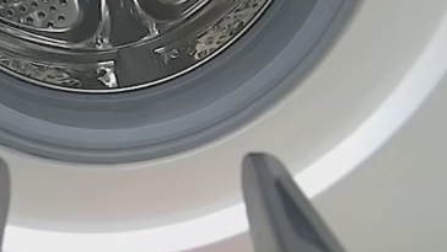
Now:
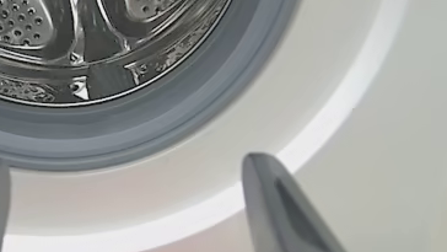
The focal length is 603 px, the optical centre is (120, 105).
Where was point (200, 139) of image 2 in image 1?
[253, 129]
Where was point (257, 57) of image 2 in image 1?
[321, 39]
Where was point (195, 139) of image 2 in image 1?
[248, 129]
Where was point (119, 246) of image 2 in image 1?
[163, 244]
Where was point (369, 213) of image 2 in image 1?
[430, 210]
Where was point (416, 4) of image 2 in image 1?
out of view
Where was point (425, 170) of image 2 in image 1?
out of view
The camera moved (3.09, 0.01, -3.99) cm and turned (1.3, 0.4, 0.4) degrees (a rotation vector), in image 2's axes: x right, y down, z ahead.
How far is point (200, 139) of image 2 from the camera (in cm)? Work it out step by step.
In image 1: (253, 129)
Lens distortion: small
With the camera's turn undone = (253, 129) rotated by (-1.3, -0.4, -0.4) degrees = (249, 142)
Parallax in x = 249 - 200 = 49 px
Pixels from centre = 249 - 120 = 129 px
Depth = (focal length · move right - pixels from centre · move ahead) / parallax = (603 · 3.09 - 129 · (-3.99)) / 49 = (1863.27 - (-514.71)) / 49 = 2377.98 / 49 = 48.5 cm
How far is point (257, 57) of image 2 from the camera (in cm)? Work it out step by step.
In image 1: (321, 39)
Lens distortion: small
With the camera's turn undone = (321, 39) rotated by (-1.3, -0.4, -0.4) degrees = (315, 52)
Parallax in x = 315 - 257 = 58 px
Pixels from centre = 315 - 120 = 195 px
Depth = (focal length · move right - pixels from centre · move ahead) / parallax = (603 · 3.09 - 195 · (-3.99)) / 58 = (1863.27 - (-778.05)) / 58 = 2641.32 / 58 = 45.5 cm
